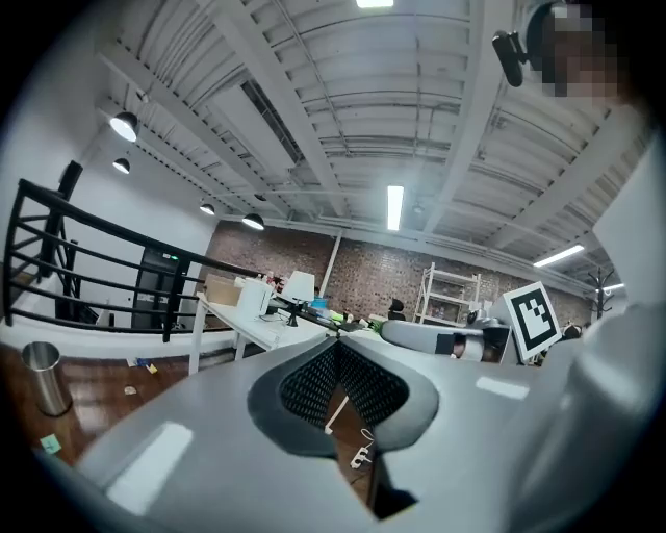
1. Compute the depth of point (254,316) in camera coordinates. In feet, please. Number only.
2.6
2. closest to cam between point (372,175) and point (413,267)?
point (372,175)
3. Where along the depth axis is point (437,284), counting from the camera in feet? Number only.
9.8
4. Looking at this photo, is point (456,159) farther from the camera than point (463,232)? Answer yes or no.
no
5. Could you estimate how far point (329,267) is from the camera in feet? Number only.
12.4
